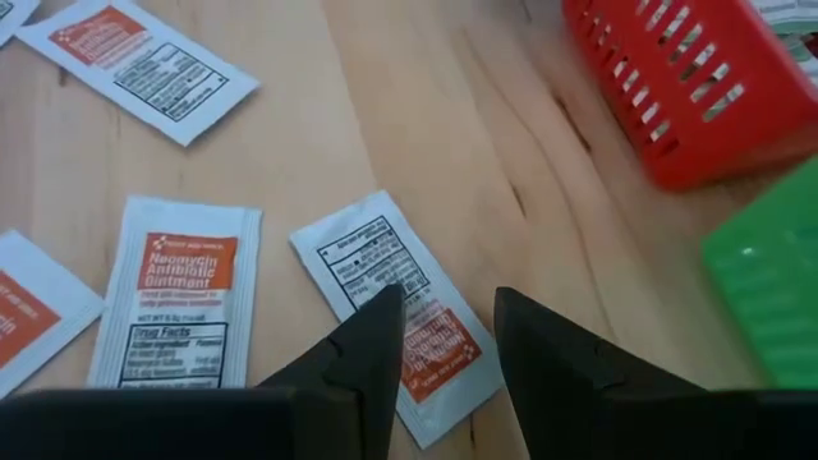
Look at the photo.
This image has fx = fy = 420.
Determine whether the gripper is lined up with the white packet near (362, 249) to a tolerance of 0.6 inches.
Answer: No
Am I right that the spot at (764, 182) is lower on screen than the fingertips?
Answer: No
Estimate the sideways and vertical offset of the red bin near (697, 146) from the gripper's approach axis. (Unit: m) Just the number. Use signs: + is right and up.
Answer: (0.076, 0.035)
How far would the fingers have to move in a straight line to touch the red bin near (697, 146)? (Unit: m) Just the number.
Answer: 0.089
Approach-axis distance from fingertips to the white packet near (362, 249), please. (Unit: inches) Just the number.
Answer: 0.4
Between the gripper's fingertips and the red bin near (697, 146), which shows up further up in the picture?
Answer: The red bin near (697, 146)
